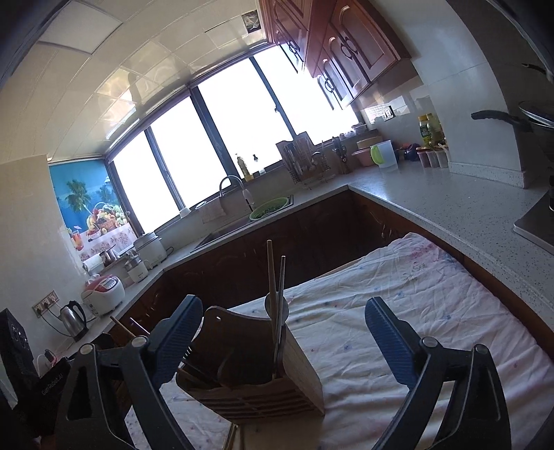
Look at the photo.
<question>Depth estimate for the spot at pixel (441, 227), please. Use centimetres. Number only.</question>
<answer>36.2</answer>
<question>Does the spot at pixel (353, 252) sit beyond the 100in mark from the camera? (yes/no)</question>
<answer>no</answer>
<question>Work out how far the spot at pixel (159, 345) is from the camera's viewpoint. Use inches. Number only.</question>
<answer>2.6</answer>
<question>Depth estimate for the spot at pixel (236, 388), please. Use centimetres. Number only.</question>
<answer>18.2</answer>
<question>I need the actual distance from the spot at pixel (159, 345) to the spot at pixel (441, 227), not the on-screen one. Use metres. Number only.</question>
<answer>0.491</answer>
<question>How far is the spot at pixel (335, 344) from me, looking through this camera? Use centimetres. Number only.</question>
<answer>31.6</answer>
